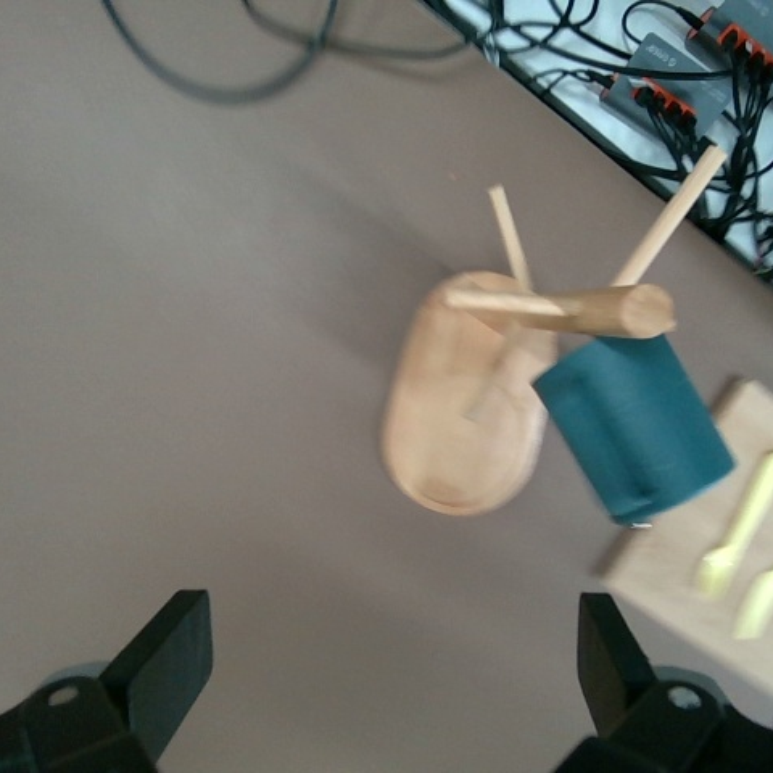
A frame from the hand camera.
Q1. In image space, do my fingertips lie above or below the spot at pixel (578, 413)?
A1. The fingertips appear below the spot at pixel (578, 413) in the picture.

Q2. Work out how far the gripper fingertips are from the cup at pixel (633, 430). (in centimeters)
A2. Around 18.8 centimeters to the cup at pixel (633, 430).

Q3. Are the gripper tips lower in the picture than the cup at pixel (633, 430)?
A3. Yes.

